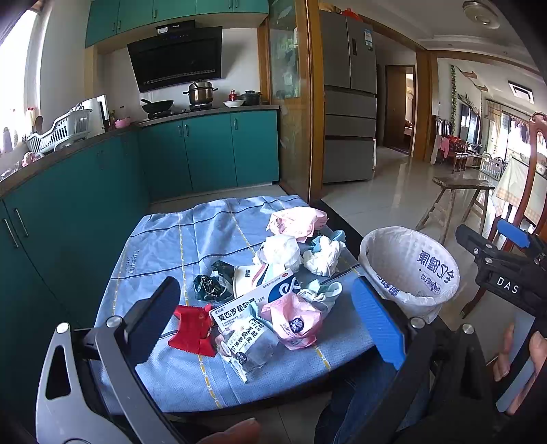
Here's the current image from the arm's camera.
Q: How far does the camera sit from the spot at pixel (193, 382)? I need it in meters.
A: 0.202
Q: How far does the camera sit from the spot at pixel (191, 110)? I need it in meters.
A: 1.666
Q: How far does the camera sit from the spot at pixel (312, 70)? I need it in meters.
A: 1.065
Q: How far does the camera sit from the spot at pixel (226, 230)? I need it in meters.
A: 0.512
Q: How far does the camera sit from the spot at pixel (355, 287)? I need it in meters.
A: 0.108
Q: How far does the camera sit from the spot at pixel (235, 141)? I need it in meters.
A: 1.728
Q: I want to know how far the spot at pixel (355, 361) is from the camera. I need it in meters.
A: 0.242
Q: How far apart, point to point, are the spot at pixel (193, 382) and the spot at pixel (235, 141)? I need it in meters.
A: 1.775
